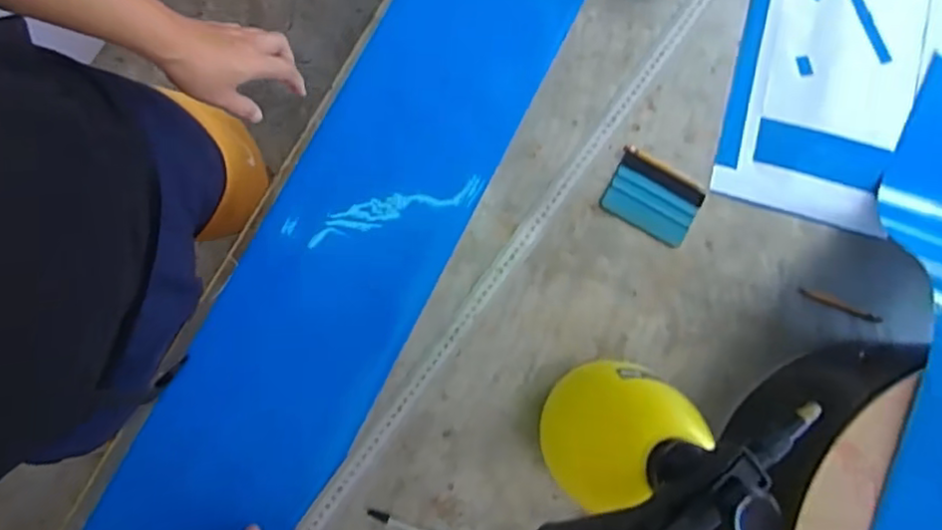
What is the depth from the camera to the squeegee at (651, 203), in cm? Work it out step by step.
Edges: (612, 176), (693, 221)
True span across the view ~ 10.3 cm
Apparent span = sqrt((693 - 612)**2 + (221 - 176)**2) = 93 px
Focal length ~ 650 px
Distance = focal length * true span / apparent span = 650 * 10.3 / 93 = 72.0 cm
